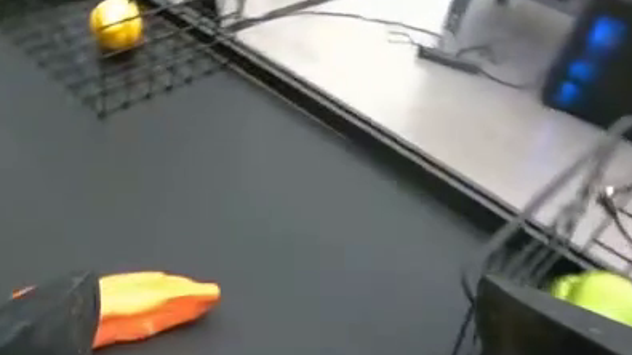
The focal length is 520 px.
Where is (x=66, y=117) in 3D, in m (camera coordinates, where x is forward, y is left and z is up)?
(0.446, 0.225, 0.054)

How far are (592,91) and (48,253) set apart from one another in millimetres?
2384

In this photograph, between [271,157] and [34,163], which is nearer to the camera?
[34,163]

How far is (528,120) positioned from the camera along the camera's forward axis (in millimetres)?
2283

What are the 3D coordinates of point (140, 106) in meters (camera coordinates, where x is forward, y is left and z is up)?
(0.477, 0.167, 0.067)

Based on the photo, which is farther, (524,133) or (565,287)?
(524,133)

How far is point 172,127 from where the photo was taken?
462 millimetres

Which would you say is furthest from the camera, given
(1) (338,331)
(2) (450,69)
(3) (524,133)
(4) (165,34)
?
(2) (450,69)

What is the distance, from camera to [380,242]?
0.402 meters

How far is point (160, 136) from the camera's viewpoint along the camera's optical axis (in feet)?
1.476

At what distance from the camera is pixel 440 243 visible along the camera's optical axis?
1.353 feet

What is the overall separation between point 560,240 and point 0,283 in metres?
0.401

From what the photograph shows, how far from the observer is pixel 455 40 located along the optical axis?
2.751 meters

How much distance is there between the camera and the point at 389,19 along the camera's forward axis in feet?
9.300

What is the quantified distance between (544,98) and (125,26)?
225.4cm

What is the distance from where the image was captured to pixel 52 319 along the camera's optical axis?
0.078 meters

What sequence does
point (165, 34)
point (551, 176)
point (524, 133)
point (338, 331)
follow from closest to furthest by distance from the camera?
point (338, 331), point (165, 34), point (551, 176), point (524, 133)

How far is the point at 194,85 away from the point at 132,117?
0.081 metres

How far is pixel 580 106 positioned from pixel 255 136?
2211 mm

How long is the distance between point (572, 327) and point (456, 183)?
0.371 meters

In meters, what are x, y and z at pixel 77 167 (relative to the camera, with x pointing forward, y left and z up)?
(0.402, 0.194, 0.009)

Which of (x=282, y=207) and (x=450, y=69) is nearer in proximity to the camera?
(x=282, y=207)

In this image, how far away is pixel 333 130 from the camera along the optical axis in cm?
49.9
